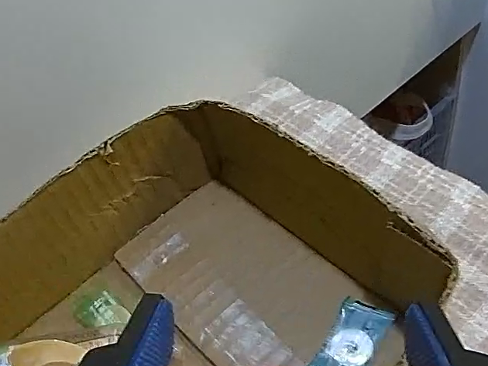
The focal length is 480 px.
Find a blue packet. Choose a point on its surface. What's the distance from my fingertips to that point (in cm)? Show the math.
Where the fingertips would meet: at (288, 317), depth ≈ 12.9 cm
Blue packet: at (340, 365), depth ≈ 19.2 cm
Ahead = object depth − fingertip depth = 19.2 − 12.9 = 6.3 cm
Right of the fingertips ≈ 2.3 cm
Down from the fingertips ≈ 4.0 cm
Distance = √(ahead² + right² + down²) = √(6.3² + 2.3² + 4.0²) = 7.8 cm
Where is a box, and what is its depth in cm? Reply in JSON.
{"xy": [202, 208], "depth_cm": 26.5}
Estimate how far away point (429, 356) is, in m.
0.09
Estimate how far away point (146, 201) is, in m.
0.26
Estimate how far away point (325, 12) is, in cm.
37.7
